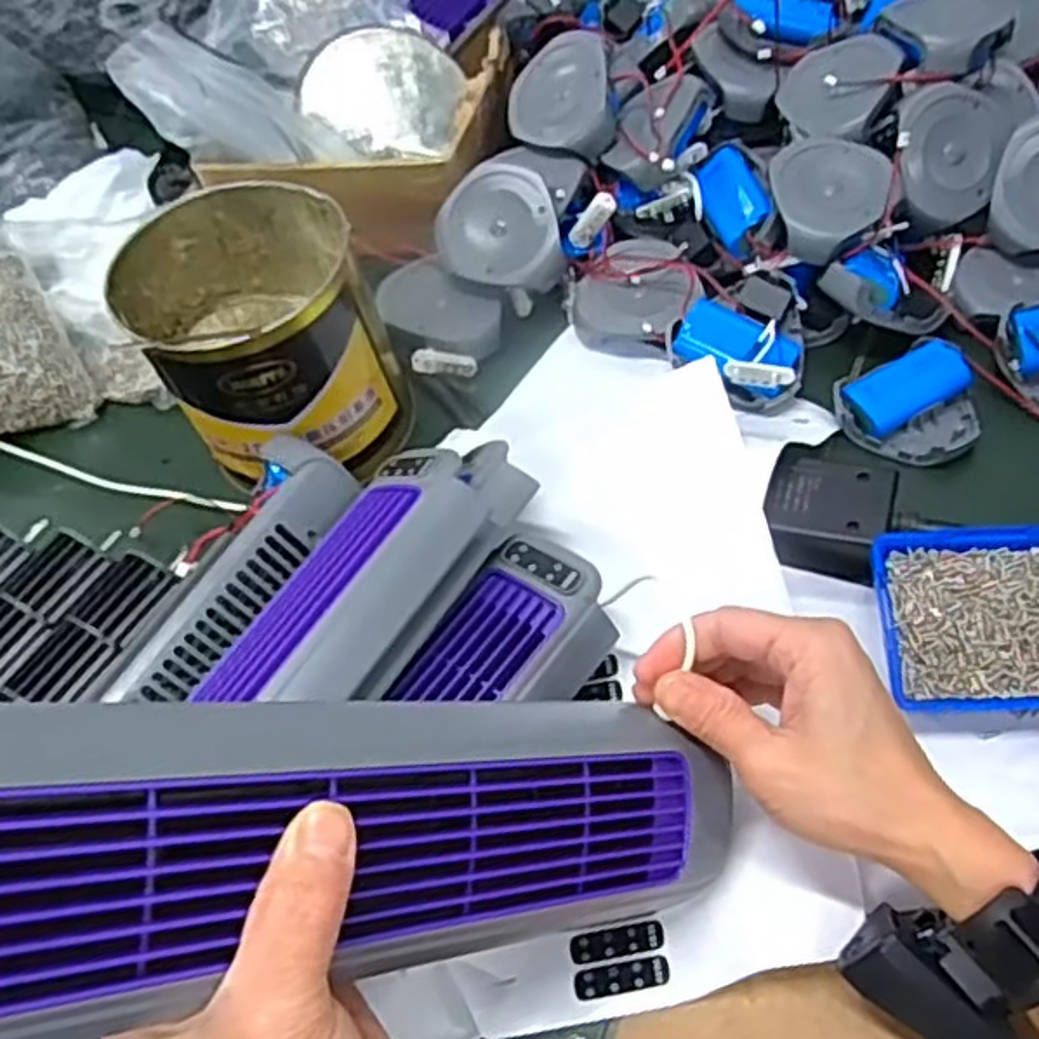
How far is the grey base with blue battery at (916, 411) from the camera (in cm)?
55.9
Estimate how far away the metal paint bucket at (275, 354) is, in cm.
54.6
